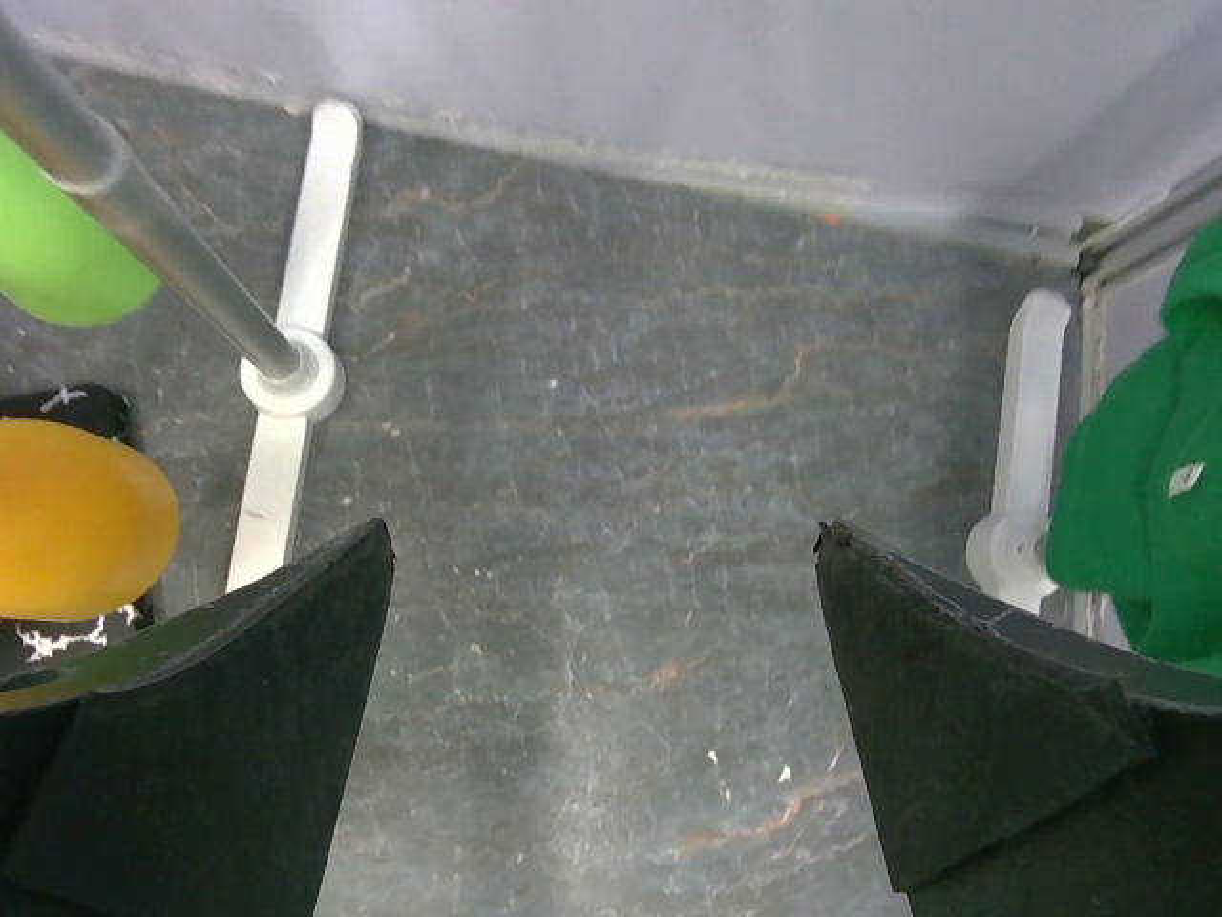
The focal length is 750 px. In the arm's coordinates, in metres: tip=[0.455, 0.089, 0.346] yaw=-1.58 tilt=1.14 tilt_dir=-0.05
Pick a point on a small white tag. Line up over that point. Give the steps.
Small white tag: pixel (1186, 476)
Going straight down, the gripper lands at: (549, 616)
Error right in the image: about 0.264 m
Error up in the image: about 0.051 m
Image right, in the arm's axes = (cos(yaw), sin(yaw)) = (cos(-1.58), sin(-1.58)) = (-0.009, -1.000)
Image up, in the arm's axes = (-sin(yaw), cos(yaw)) = (1.000, -0.009)
Move = error right * image right + error up * image up = 0.264 * (-0.009, -1.000) + 0.051 * (1.000, -0.009) = (0.049, -0.264) m
New position = tip + move = (0.455, 0.089) + (0.049, -0.264) = (0.504, -0.175) m
Distance to move = sqrt(0.049^2 + (-0.264)^2) = 0.269 m
Lined up before moving (within 0.02 m)? 0.269 >= 0.02, so no
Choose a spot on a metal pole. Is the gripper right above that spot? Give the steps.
Metal pole: pixel (83, 153)
Going straight down, the gripper lands at: (549, 616)
Error right in the image: about -0.147 m
Error up in the image: about 0.119 m
Image right, in the arm's axes = (cos(yaw), sin(yaw)) = (cos(-1.58), sin(-1.58)) = (-0.009, -1.000)
Image up, in the arm's axes = (-sin(yaw), cos(yaw)) = (1.000, -0.009)
Move = error right * image right + error up * image up = -0.147 * (-0.009, -1.000) + 0.119 * (1.000, -0.009) = (0.120, 0.146) m
New position = tip + move = (0.455, 0.089) + (0.120, 0.146) = (0.575, 0.235) m
Distance to move = sqrt(0.120^2 + 0.146^2) = 0.189 m
Lined up (within 0.02 m)? 0.189 >= 0.02, so no
